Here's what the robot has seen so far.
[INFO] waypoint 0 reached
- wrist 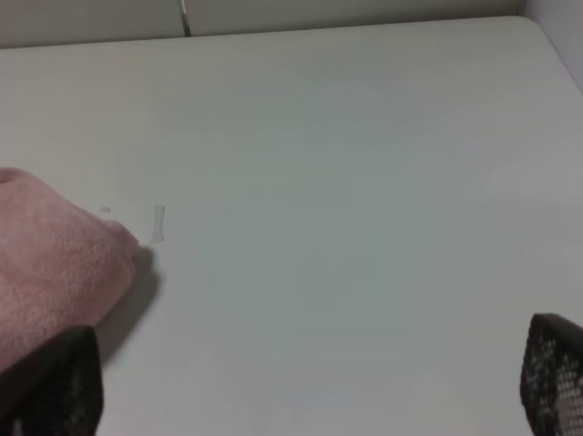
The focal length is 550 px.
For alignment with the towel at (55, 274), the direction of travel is left.
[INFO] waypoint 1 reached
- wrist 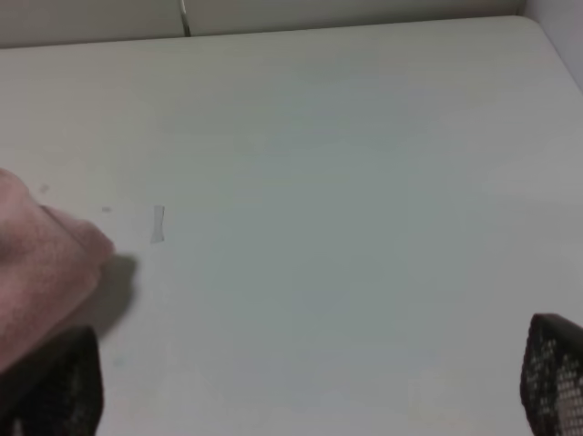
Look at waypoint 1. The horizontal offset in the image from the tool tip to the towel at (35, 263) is 0.16m left.
